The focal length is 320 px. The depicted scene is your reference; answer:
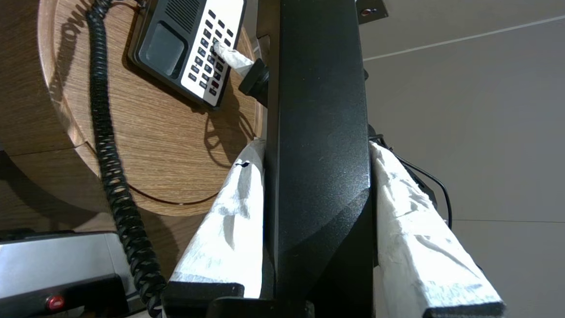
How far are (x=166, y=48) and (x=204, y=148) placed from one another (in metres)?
0.175

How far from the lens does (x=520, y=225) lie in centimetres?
68.5

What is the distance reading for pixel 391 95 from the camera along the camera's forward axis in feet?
3.087

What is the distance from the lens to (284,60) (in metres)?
0.117

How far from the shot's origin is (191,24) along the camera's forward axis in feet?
1.479

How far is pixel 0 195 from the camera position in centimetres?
76.6

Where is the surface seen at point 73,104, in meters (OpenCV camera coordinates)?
(-0.227, -0.059, 0.347)

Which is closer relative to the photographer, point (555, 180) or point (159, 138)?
point (159, 138)

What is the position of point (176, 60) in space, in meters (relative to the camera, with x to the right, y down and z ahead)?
(-0.144, -0.135, 0.438)

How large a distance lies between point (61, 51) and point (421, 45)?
89.5 centimetres

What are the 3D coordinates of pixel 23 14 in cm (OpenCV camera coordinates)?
(-26.2, -14.6, 32.5)

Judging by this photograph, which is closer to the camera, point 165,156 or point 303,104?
point 303,104

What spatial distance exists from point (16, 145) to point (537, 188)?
0.938 meters

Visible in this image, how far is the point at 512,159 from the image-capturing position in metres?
0.725

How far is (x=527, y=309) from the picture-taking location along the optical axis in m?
0.641

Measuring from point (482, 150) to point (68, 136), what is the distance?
2.755ft

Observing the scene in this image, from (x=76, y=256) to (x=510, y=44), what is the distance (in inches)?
44.23

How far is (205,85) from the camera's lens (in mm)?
480

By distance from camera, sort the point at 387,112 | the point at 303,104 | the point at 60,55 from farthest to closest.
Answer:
the point at 387,112 > the point at 60,55 > the point at 303,104

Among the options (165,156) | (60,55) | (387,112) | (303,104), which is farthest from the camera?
(387,112)

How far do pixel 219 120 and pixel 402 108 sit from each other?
57.8cm

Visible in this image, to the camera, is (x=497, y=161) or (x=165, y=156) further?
(x=497, y=161)

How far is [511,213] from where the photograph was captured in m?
0.700
